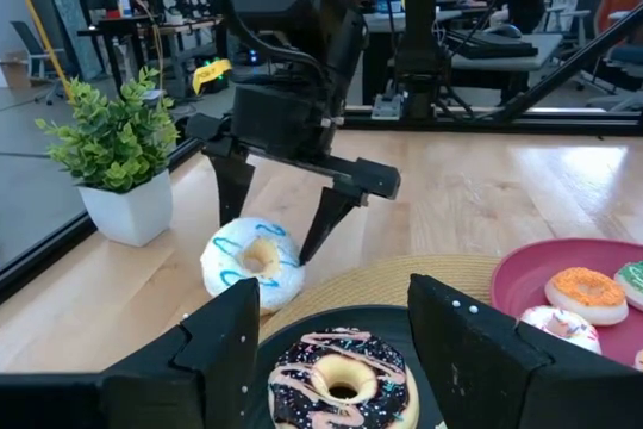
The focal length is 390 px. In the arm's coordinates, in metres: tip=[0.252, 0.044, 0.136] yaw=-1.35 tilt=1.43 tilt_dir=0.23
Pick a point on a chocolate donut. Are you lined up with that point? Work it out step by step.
Chocolate donut: at (342, 380)
Spot straight below the gripper: below the picture
Gap right in the picture: about 0.012 m
Gap up in the picture: about 0.068 m
Picture right, in the arm's axes = (cos(yaw), sin(yaw)) = (cos(-1.35), sin(-1.35)) = (0.219, -0.976)
Picture up, in the arm's axes = (-sin(yaw), cos(yaw)) = (0.976, 0.219)
Move = gap right * picture right + gap up * picture up = 0.012 * (0.219, -0.976) + 0.068 * (0.976, 0.219) = (0.069, 0.003) m
Goal = tip + move = (0.252, 0.044) + (0.069, 0.003) = (0.321, 0.047) m
Distance to move = sqrt(0.069^2 + 0.003^2) = 0.069 m
Lined up (within 0.02 m)? 0.069 >= 0.02, so no
